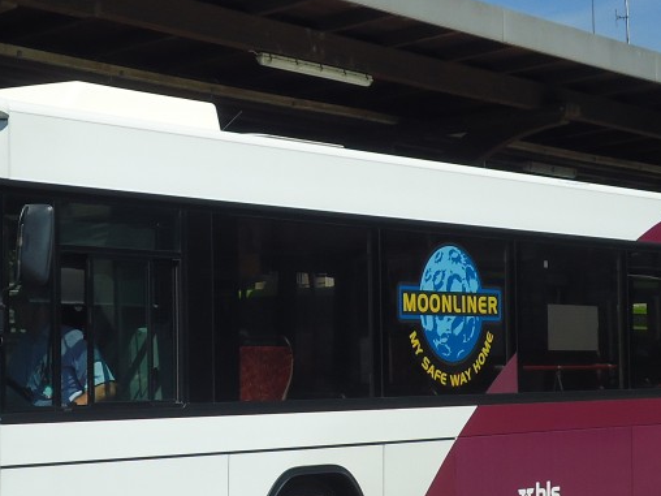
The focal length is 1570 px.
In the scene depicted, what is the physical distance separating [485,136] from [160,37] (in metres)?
5.16

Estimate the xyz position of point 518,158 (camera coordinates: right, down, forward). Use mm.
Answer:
(2427, -1159, 20596)

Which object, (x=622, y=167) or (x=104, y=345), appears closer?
(x=104, y=345)

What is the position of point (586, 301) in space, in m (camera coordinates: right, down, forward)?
(1.92, 0.40, 11.99)

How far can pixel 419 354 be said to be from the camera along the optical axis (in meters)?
10.4

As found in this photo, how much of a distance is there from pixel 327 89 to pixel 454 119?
6.84 feet

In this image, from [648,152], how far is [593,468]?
1049 centimetres

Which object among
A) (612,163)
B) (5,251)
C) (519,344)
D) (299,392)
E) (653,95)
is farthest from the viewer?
(612,163)

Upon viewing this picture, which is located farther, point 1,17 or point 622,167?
point 622,167

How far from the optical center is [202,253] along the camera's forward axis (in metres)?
8.88

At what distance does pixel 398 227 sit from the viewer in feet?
33.8

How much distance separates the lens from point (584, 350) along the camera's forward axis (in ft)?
39.0

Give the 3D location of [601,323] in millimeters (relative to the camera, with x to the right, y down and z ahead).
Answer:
(2064, 578, 12127)

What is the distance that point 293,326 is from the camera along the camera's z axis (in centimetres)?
945

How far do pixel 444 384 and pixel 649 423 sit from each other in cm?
270

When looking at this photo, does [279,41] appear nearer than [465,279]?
No

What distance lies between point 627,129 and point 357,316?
9.29 m

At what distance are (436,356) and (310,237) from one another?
1.45 metres

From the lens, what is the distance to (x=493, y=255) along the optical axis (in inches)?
438

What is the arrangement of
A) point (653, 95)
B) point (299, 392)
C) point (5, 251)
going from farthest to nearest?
point (653, 95) > point (299, 392) > point (5, 251)

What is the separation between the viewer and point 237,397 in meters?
8.96

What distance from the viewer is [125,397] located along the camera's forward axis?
8.28 m

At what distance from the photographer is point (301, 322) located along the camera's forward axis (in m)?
9.50
